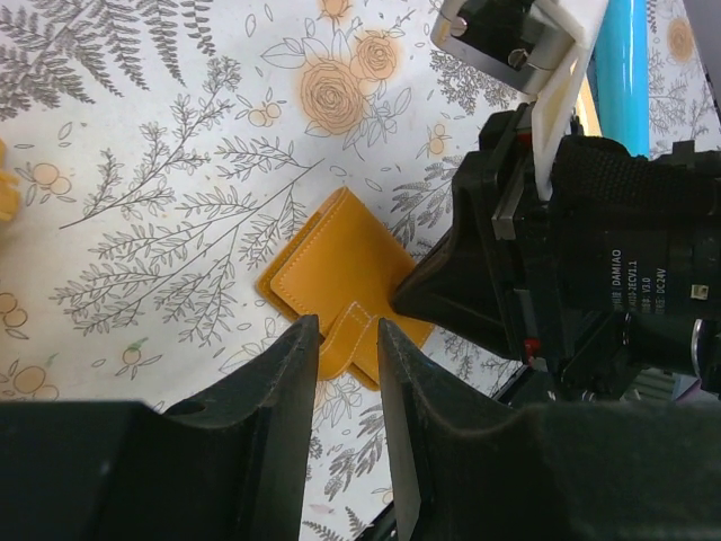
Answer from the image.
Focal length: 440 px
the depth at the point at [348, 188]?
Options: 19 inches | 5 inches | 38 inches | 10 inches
10 inches
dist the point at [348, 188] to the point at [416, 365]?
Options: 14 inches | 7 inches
7 inches
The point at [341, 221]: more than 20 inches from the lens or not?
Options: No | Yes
No
